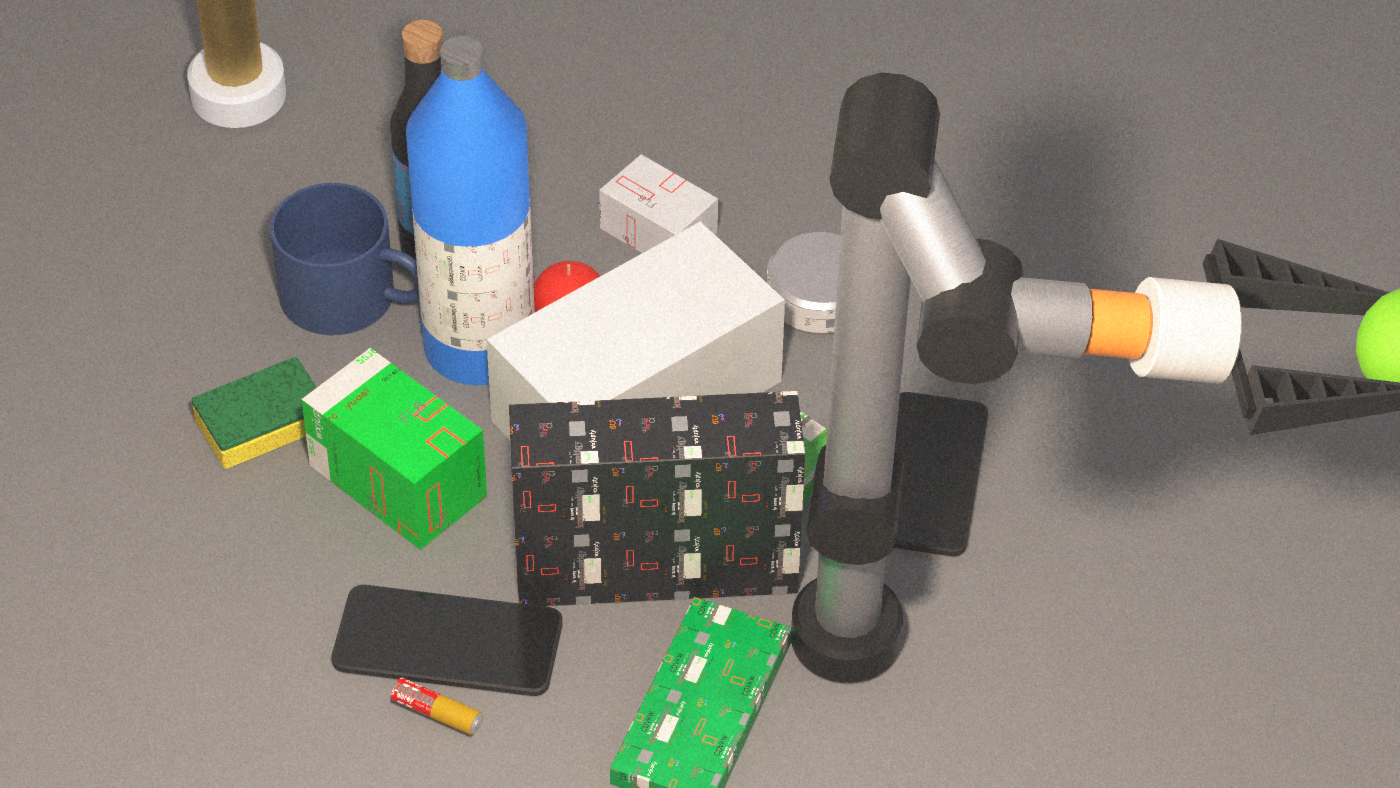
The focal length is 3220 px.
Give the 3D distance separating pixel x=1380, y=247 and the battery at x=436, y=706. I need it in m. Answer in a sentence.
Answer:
Taking depth into account, pixel x=1380, y=247 and the battery at x=436, y=706 are 0.87 meters apart.
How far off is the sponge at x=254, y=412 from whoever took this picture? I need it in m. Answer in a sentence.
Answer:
The depth at the sponge at x=254, y=412 is 2.44 meters.
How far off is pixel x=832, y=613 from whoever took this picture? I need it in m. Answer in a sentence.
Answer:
Along the camera's viewing axis, pixel x=832, y=613 is 2.28 meters out.
